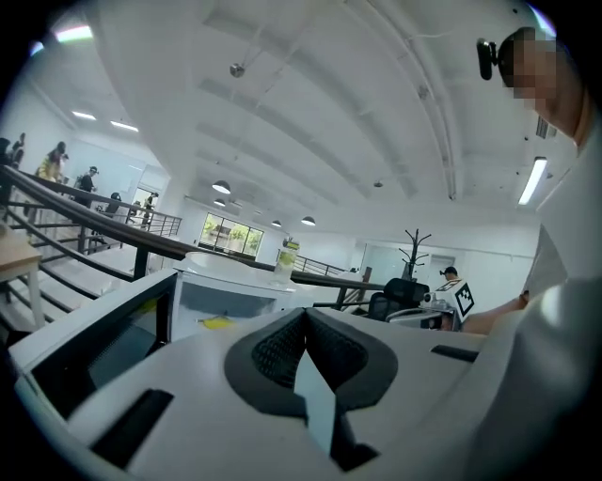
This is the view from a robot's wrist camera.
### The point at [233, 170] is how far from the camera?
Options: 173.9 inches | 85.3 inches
173.9 inches

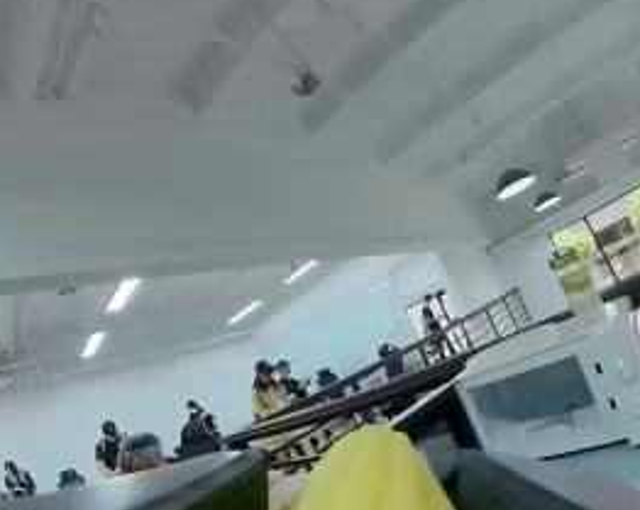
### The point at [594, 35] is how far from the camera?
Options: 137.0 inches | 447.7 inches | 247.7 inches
137.0 inches

